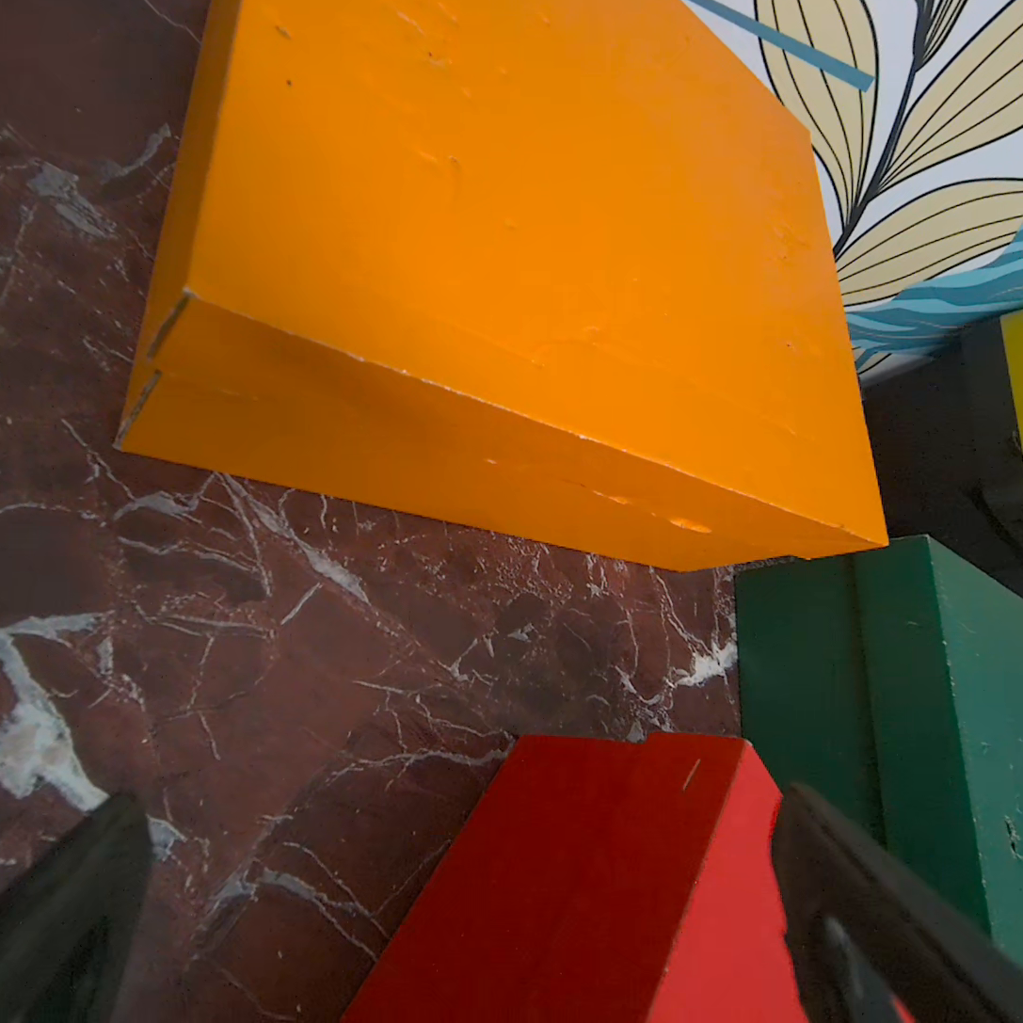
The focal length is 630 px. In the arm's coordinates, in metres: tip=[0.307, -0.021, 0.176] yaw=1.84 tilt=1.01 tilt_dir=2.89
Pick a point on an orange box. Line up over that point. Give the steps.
Orange box: pixel (494, 307)
Where the gripper would land: (160, 755)
Gap right in the image: about 0.043 m
Gap up in the image: about 0.120 m
Image right, in the arm's axes = (cos(yaw), sin(yaw)) = (cos(1.84), sin(1.84)) = (-0.266, 0.964)
Image up, in the arm's axes = (-sin(yaw), cos(yaw)) = (-0.964, -0.266)
Move = gap right * image right + gap up * image up = 0.043 * (-0.266, 0.964) + 0.120 * (-0.964, -0.266) = (-0.127, 0.010) m
New position = tip + move = (0.307, -0.021) + (-0.127, 0.010) = (0.180, -0.011) m
Length of the move = sqrt((-0.127)^2 + 0.010^2) = 0.127 m
Lined up before moving (within 0.02 m)? 0.127 >= 0.02, so no
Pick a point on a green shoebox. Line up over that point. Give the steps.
Green shoebox: pixel (927, 699)
Where the gripper would land: (160, 755)
Gap right in the image: about 0.327 m
Gap up in the image: about 0.017 m
Image right, in the arm's axes = (cos(yaw), sin(yaw)) = (cos(1.84), sin(1.84)) = (-0.266, 0.964)
Image up, in the arm's axes = (-sin(yaw), cos(yaw)) = (-0.964, -0.266)
Move = gap right * image right + gap up * image up = 0.327 * (-0.266, 0.964) + 0.017 * (-0.964, -0.266) = (-0.103, 0.311) m
New position = tip + move = (0.307, -0.021) + (-0.103, 0.311) = (0.204, 0.290) m
Length of the move = sqrt((-0.103)^2 + 0.311^2) = 0.328 m
Lined up before moving (within 0.02 m)? 0.328 >= 0.02, so no
